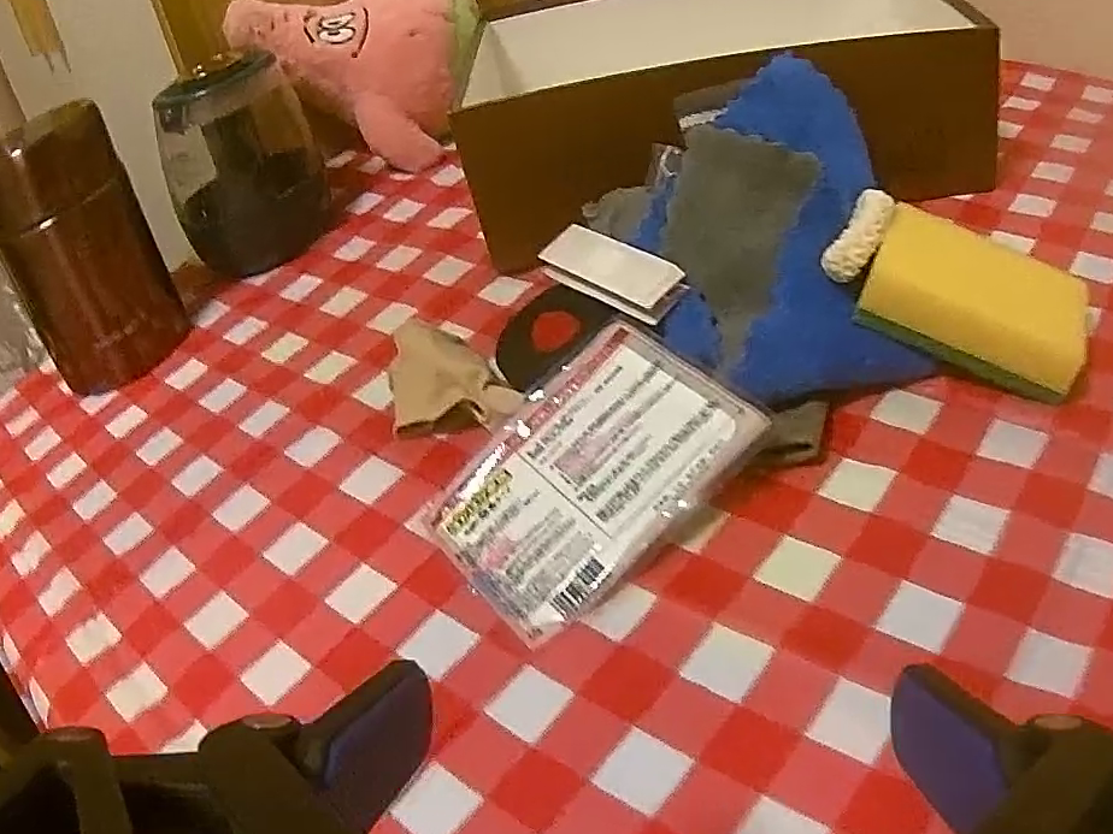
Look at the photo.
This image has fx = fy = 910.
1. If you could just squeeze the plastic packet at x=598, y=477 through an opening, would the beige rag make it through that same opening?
Yes.
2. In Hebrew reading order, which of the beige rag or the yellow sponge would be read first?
The yellow sponge.
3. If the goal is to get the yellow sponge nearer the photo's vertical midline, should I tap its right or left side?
Right.
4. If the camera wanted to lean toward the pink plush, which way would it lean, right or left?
Left.
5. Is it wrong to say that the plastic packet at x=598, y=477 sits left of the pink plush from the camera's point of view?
Yes.
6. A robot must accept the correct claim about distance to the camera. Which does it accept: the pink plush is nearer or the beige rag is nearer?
The beige rag is nearer.
